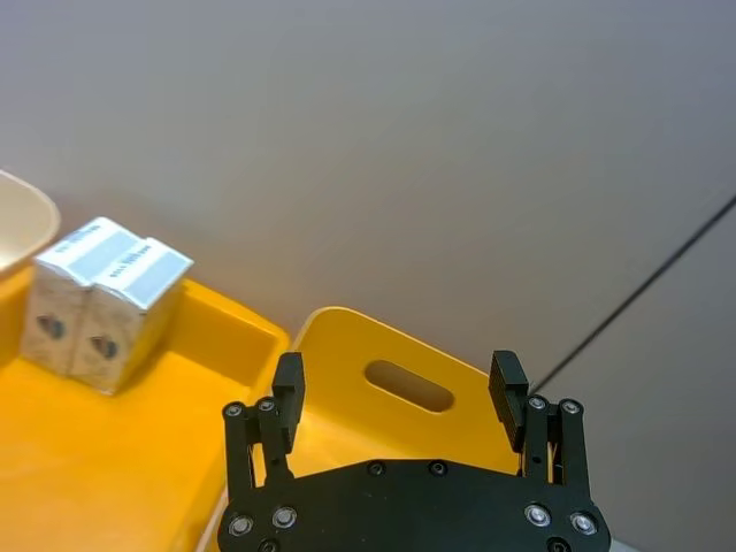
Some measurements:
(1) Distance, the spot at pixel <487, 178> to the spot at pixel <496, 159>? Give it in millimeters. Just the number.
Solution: 13
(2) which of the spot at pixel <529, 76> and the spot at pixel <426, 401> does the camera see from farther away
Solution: spot at pixel <426, 401>
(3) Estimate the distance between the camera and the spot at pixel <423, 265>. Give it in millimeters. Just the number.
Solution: 320
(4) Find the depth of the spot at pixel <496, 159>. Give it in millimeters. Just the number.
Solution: 273
